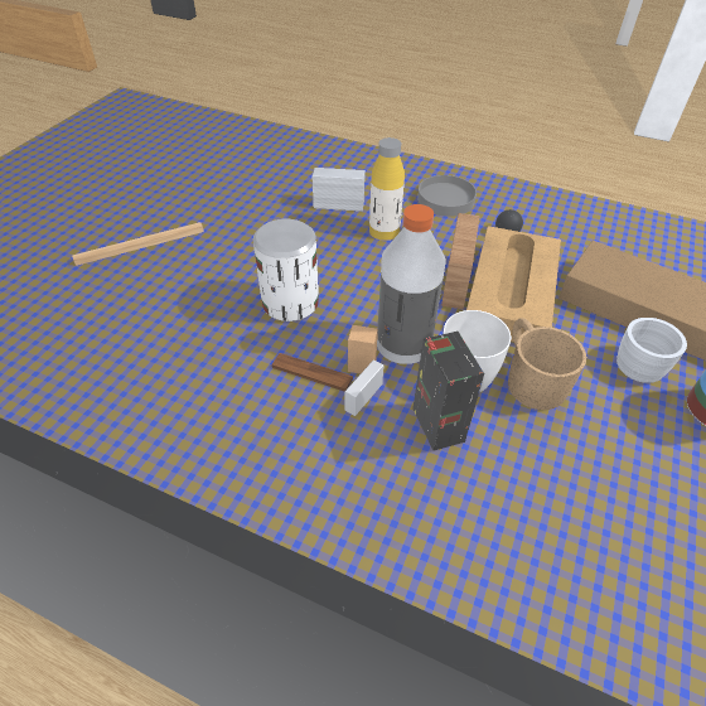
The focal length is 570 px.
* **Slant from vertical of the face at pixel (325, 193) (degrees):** 0
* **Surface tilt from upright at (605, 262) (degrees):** 90
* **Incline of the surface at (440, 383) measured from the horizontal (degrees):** 89
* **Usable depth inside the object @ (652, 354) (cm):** 4.6
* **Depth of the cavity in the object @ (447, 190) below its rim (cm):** 1.3
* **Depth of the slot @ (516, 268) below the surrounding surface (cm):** 2.3
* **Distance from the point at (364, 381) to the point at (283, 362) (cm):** 11.3
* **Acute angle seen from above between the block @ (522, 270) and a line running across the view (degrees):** 73
